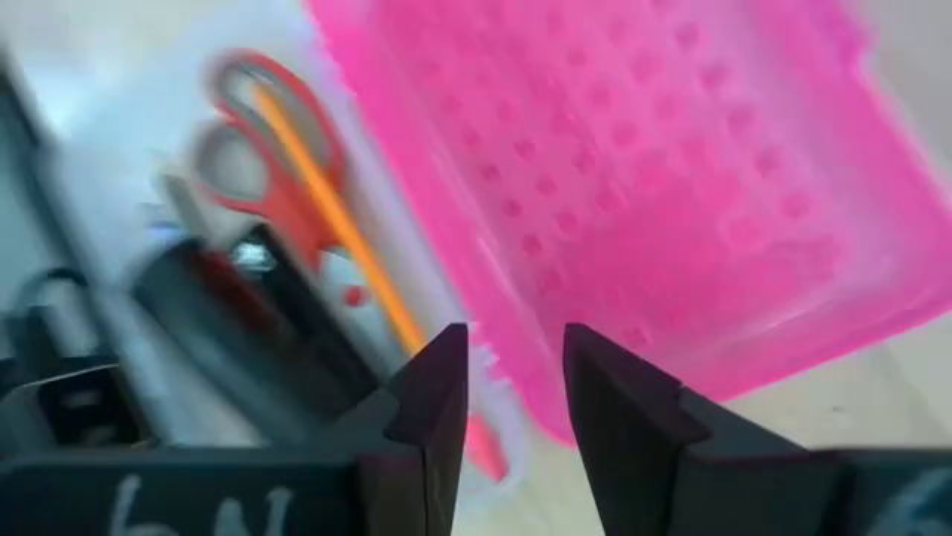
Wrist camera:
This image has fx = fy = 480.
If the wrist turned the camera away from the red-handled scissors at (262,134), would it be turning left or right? right
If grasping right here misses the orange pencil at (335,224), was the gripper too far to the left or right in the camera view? right
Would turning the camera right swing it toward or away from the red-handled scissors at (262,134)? away from
